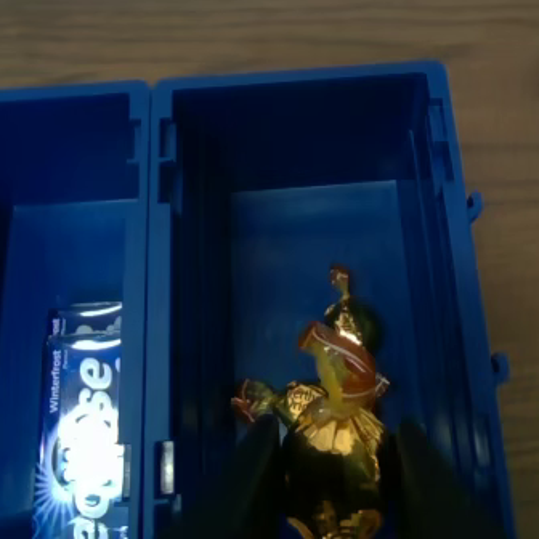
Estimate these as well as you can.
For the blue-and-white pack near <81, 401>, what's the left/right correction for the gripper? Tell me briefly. From here, 9.2 centimeters left.
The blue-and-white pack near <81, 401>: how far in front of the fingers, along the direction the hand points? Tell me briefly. Around 5.9 centimeters forward.
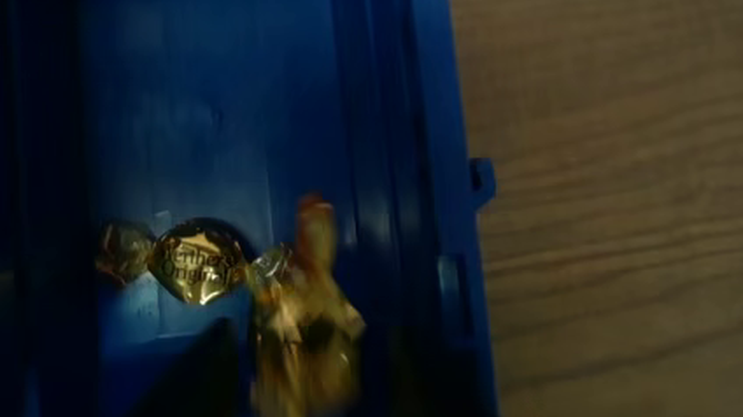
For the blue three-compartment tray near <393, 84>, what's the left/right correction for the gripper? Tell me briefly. From here, 1.5 centimeters right.
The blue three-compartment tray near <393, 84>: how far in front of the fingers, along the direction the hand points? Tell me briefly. Around 4.2 centimeters forward.
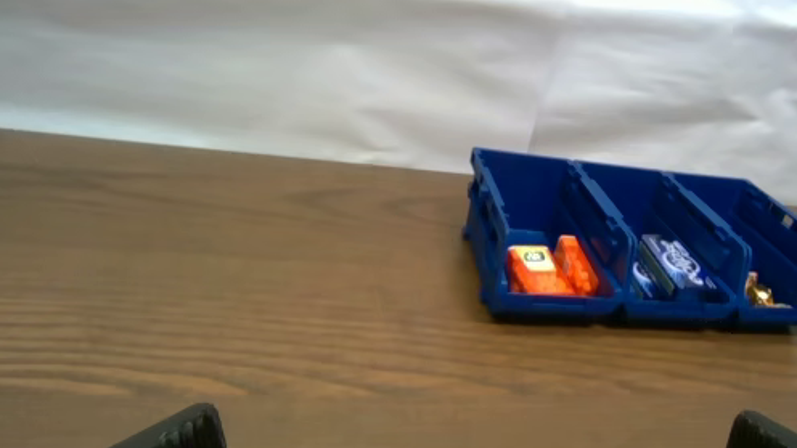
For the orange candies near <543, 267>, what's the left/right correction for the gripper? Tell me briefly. From here, 4.4 centimeters right.
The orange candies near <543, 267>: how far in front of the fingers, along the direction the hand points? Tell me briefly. Around 30.3 centimeters forward.
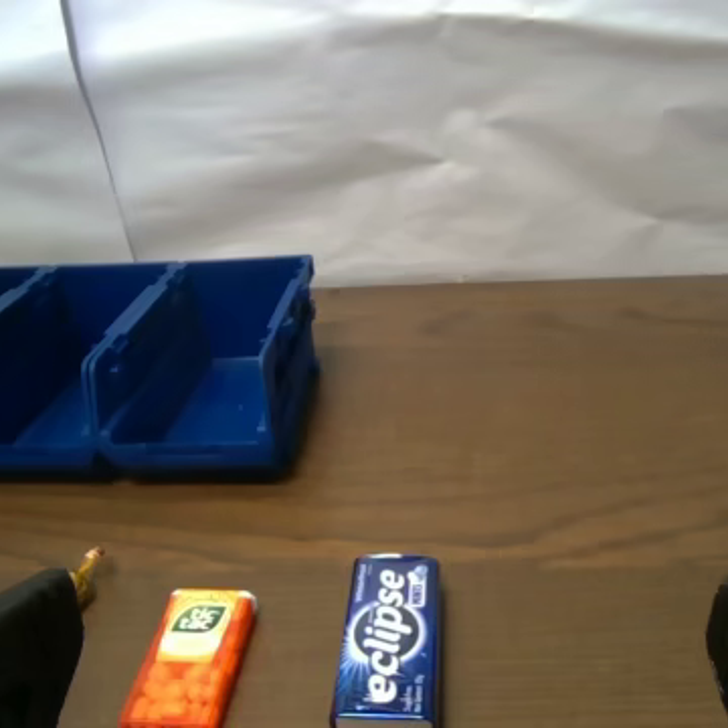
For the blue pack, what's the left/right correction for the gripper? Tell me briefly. From here, 0.7 centimeters left.
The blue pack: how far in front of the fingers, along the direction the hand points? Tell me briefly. Around 10.2 centimeters forward.
